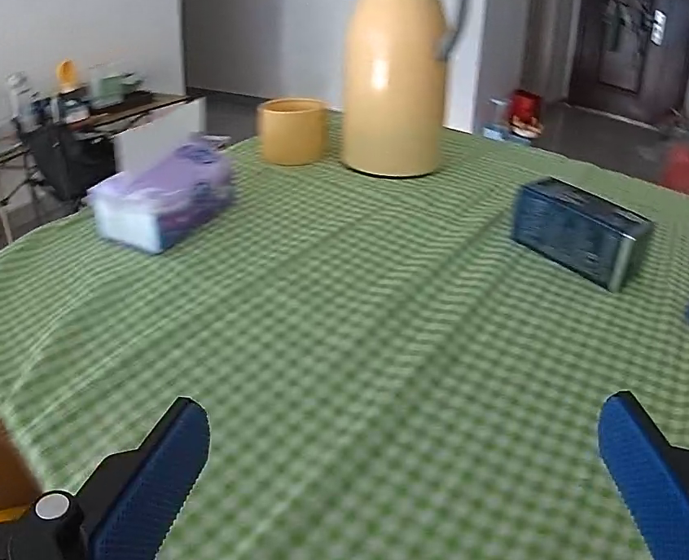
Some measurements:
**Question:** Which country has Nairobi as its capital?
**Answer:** Nairobi is the capital of Kenya.

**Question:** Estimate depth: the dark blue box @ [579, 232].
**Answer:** ~42.4 cm

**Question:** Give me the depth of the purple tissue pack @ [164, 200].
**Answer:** ~45.9 cm

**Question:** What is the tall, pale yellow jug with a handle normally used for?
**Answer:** Keeping drinks hot

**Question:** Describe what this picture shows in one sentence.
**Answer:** A gripper with two blue-padded fingers faces a cloth-covered table holding a yellow jug, a yellow cup, a purple tissue pack and a dark blue box.

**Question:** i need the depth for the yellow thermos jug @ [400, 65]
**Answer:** ~55.8 cm

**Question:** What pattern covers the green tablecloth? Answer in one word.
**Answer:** Checkered

